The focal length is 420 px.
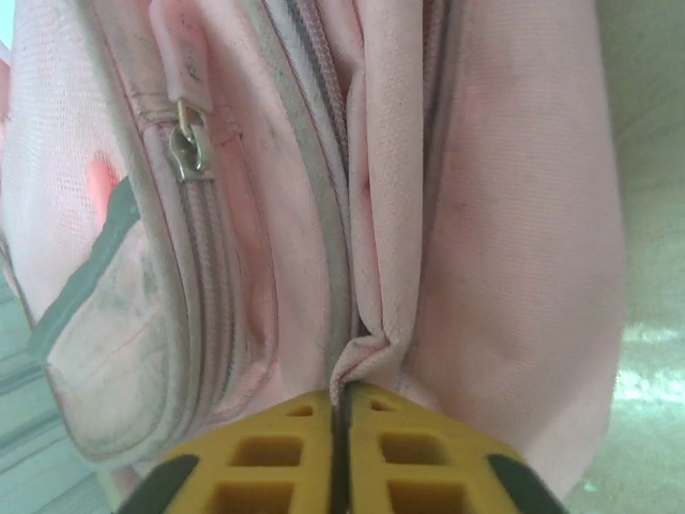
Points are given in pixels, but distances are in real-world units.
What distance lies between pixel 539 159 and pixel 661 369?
0.244ft

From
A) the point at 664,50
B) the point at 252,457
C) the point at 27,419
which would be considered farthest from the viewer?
the point at 27,419

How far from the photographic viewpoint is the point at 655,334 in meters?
0.112

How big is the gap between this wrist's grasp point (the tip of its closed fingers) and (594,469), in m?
0.098

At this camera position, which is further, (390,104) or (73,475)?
(73,475)

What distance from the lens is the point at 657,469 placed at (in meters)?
0.123

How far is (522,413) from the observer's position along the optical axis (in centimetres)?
9.9

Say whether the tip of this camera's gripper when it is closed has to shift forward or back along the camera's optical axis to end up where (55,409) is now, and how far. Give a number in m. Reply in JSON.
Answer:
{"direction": "forward", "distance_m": 0.497}

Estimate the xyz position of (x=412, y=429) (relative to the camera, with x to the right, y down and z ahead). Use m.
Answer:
(0.012, 0.030, 0.071)

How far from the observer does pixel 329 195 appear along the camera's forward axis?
0.092 meters

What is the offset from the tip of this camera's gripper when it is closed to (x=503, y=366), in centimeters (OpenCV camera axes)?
(3.7, -0.8, 0.3)

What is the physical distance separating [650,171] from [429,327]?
6.6 cm

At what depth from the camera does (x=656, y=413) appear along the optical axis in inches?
4.66

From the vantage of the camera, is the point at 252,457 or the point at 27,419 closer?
the point at 252,457

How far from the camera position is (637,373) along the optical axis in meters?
0.118

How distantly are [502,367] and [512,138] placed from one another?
0.051 m

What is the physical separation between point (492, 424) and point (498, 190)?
2.12 inches

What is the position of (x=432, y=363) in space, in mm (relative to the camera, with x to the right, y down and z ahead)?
(22, 26, 102)

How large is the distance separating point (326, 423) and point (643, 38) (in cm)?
10.9

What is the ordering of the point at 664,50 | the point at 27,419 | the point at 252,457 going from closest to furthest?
the point at 252,457 → the point at 664,50 → the point at 27,419

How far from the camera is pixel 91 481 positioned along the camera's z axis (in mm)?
616

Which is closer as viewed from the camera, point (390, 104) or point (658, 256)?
point (390, 104)

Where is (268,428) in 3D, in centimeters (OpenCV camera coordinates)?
(-1.2, 3.0, 7.2)

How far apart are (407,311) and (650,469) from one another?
0.335 ft

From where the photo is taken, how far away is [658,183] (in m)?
0.102

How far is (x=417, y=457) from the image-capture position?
0.239 ft

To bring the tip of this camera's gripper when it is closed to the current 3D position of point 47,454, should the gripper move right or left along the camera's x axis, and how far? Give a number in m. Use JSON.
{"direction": "left", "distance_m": 0.407}
